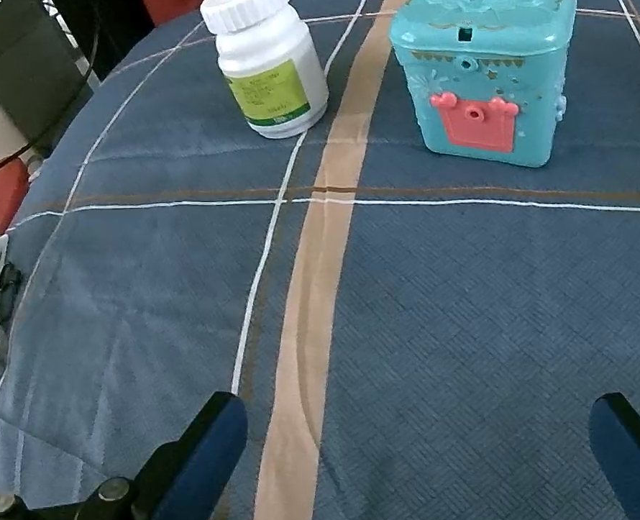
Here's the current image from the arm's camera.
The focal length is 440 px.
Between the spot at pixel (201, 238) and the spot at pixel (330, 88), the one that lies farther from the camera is the spot at pixel (330, 88).
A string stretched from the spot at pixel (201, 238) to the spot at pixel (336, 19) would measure 24.3 cm.
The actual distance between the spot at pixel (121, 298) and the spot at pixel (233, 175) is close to 10.3 cm.
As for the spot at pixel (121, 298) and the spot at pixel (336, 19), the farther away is the spot at pixel (336, 19).
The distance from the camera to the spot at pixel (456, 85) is 18.2 cm.
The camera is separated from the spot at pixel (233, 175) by 27.7 cm.
